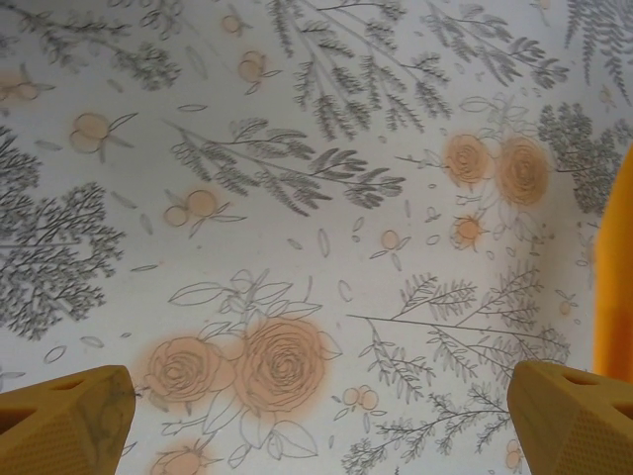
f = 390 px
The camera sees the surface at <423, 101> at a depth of 199 mm.
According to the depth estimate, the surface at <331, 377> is 179 mm from the camera.
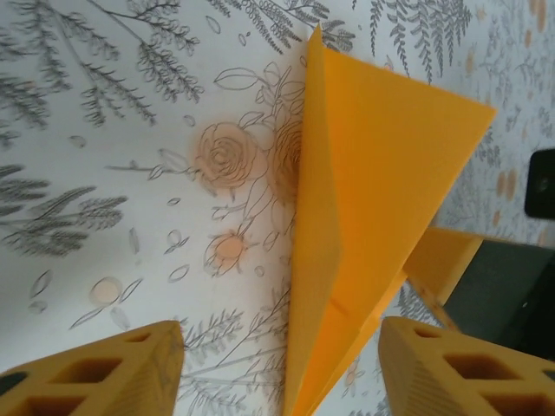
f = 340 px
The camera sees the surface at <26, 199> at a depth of 95 mm.
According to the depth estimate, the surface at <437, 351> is 70 mm from the camera.
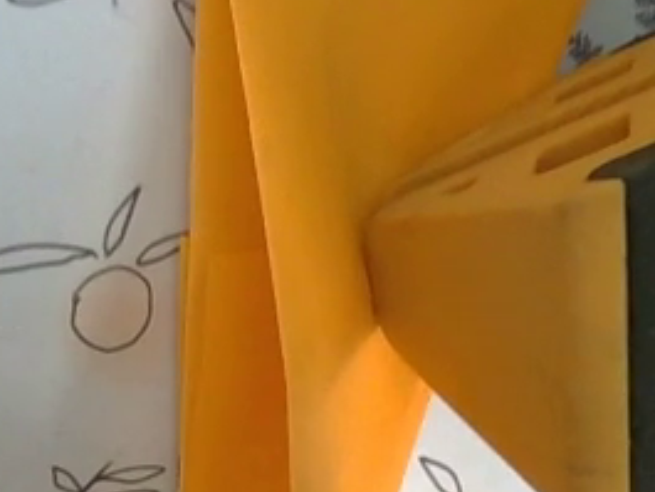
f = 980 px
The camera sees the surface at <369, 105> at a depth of 110 mm.
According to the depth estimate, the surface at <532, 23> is 124 mm from the camera.
